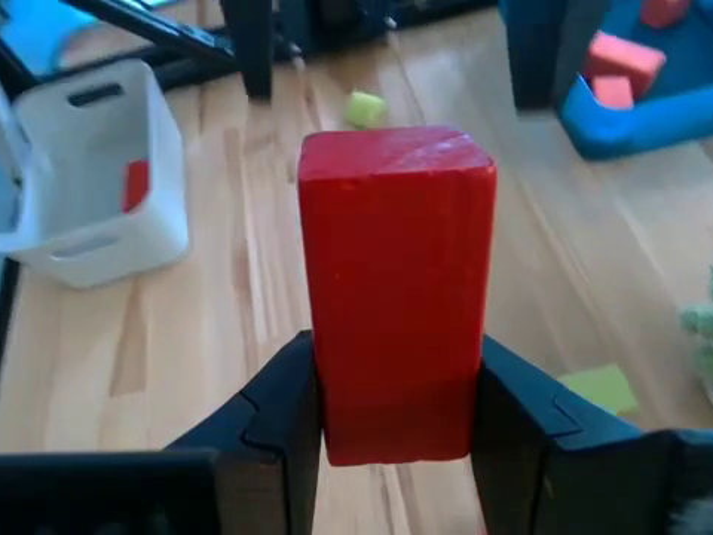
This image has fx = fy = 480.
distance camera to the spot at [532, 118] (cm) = 46
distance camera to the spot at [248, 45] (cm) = 8
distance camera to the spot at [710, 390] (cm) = 31
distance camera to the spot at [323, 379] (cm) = 9
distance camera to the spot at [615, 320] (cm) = 35
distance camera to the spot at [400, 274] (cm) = 8
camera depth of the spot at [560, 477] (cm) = 6
